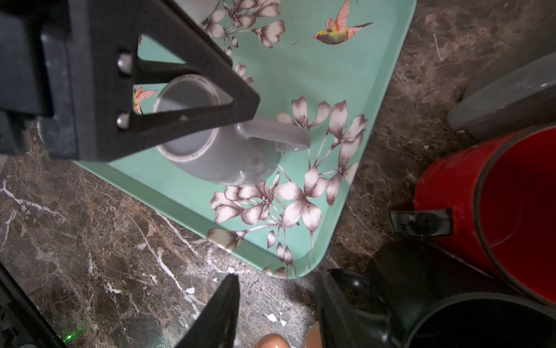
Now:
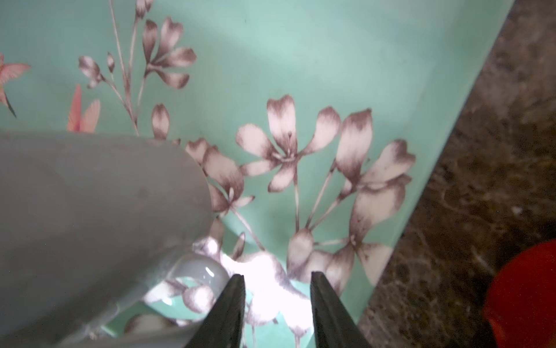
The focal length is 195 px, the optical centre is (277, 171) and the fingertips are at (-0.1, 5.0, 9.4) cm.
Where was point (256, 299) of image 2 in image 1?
[286, 210]
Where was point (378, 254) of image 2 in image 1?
[351, 170]
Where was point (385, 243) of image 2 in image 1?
[353, 164]
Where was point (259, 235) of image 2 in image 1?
[288, 172]
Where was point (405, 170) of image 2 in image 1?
[363, 127]
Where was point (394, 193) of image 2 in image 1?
[359, 139]
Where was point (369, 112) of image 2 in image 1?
[345, 102]
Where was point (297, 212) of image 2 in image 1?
[309, 157]
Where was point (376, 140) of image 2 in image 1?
[349, 116]
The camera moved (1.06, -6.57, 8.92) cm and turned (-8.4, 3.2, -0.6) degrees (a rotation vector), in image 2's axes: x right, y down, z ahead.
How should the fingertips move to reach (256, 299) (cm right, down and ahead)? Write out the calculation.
Match in image 1: (286, 210)
Lens distortion: small
Corrected for the turn = (286, 210) rotated by (8.4, -3.2, 0.6) degrees = (275, 181)
Disparity in y = 181 - 299 = -118 px
Pixels from centre = 181 - 171 = 10 px
Depth = (focal length * move down - pixels from centre * move ahead) / disparity = (195 * (-6.57) - 10 * 8.92) / (-118) = (-1281.15 - 89.2) / (-118) = -1370.35 / (-118) = 11.6 cm
Right of the camera ≈ -1.3 cm
Down from the camera ≈ 7.1 cm
Offset = (right, down, depth) - fingertips = (-1.3, 7.1, 11.6) - (-0.1, 5.0, 9.4) = (-1.2, 2.1, 2.2) cm
If I closed now, would that point be between the fingertips? no
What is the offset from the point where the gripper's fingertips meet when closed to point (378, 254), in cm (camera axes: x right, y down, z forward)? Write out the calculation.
Match in image 1: (351, 170)
Lens distortion: small
Corrected for the turn = (351, 170) rotated by (8.4, -3.2, 0.6) degrees = (340, 142)
Disparity in y = 142 - 254 = -112 px
Pixels from centre = 142 - 171 = -29 px
Depth = (focal length * move down - pixels from centre * move ahead) / disparity = (195 * (-6.57) - (-29) * 8.92) / (-112) = (-1281.15 - (-258.68)) / (-112) = -1022.47 / (-112) = 9.1 cm
Right of the camera ≈ 4.7 cm
Down from the camera ≈ 3.6 cm
Offset = (right, down, depth) - fingertips = (4.7, 3.6, 9.1) - (-0.1, 5.0, 9.4) = (4.8, -1.4, -0.3) cm
If I closed now, would that point be between the fingertips? maybe
